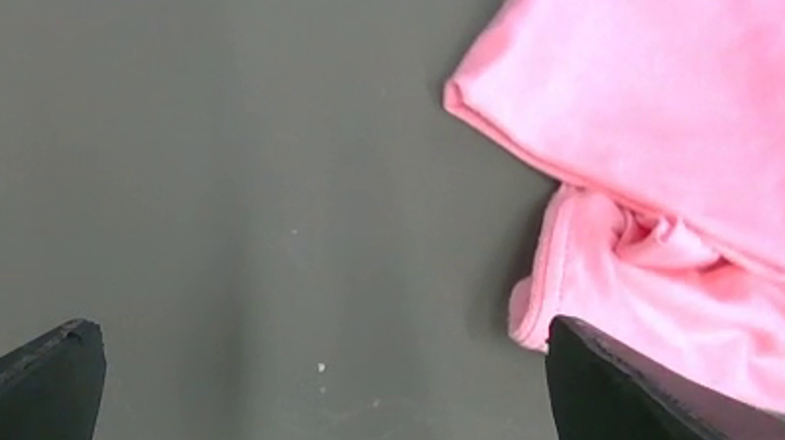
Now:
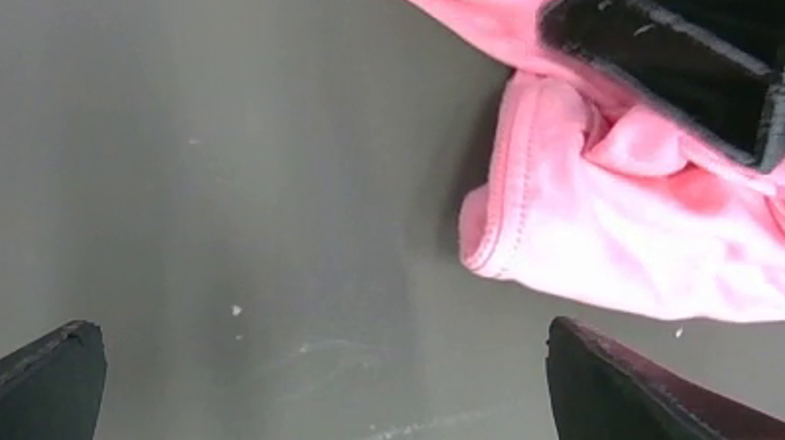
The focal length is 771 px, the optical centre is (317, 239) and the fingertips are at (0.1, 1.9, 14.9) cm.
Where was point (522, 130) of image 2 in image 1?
[562, 229]
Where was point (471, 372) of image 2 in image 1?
[520, 439]
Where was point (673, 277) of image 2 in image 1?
[708, 363]
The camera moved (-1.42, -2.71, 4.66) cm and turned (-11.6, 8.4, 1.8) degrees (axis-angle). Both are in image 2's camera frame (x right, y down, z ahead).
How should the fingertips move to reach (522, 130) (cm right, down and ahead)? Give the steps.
In image 1: (562, 229)
Lens distortion: small
Without the rotation = (562, 229) rotated by (11.6, -8.4, -1.8) degrees = (443, 67)
Disparity in x = 443 - 522 = -79 px
Pixels from centre = 443 - 317 = 126 px
Depth = (focal length * move right - pixels from centre * move ahead) / disparity = (771 * (-1.42) - 126 * 4.66) / (-79) = (-1094.82 - 587.16) / (-79) = -1681.98 / (-79) = 21.3 cm
Right of the camera = (x - centre x) * depth / focal length = (522 - 317) * 21.3 / 771 = 5.7 cm
Down from the camera = (y - centre y) * depth / focal length = (130 - 239) * 21.3 / 771 = -3.0 cm
Offset = (right, down, depth) - fingertips = (5.7, -3.0, 21.3) - (0.1, 1.9, 14.9) = (5.6, -4.9, 6.4) cm
Would closing now pinch that exact spot? no
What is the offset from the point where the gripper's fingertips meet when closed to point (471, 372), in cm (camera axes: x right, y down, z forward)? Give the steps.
In image 1: (520, 439)
Lens distortion: small
Without the rotation = (520, 439) rotated by (11.6, -8.4, -1.8) degrees = (402, 271)
Disparity in y = 271 - 372 = -101 px
Pixels from centre = 271 - 239 = 32 px
Depth = (focal length * move down - pixels from centre * move ahead) / disparity = (771 * (-2.71) - 32 * 4.66) / (-101) = (-2089.41 - 149.12) / (-101) = -2238.53 / (-101) = 22.2 cm
Right of the camera = (x - centre x) * depth / focal length = (471 - 317) * 22.2 / 771 = 4.4 cm
Down from the camera = (y - centre y) * depth / focal length = (372 - 239) * 22.2 / 771 = 3.8 cm
Offset = (right, down, depth) - fingertips = (4.4, 3.8, 22.2) - (0.1, 1.9, 14.9) = (4.3, 1.9, 7.3) cm
Would closing now pinch that exact spot? no
